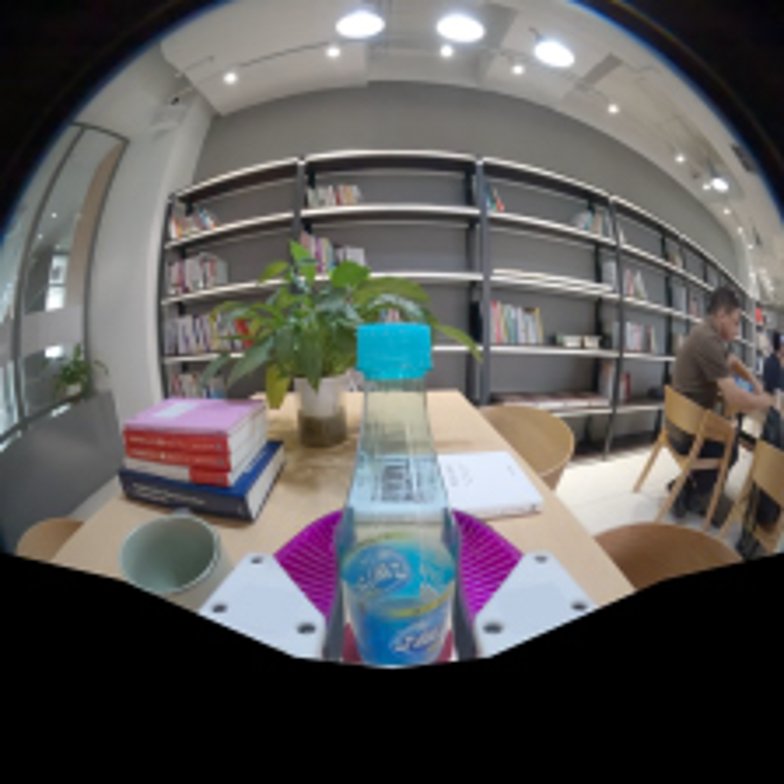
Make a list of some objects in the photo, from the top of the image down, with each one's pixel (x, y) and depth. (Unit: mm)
1. black metal bookshelf: [551, 180]; 1514 mm
2. green potted plant: [306, 334]; 423 mm
3. pink book: [211, 418]; 360 mm
4. wooden chair: [537, 435]; 775 mm
5. red book: [187, 474]; 319 mm
6. dark blue book: [253, 484]; 343 mm
7. white book: [481, 484]; 391 mm
8. light green cup: [176, 558]; 186 mm

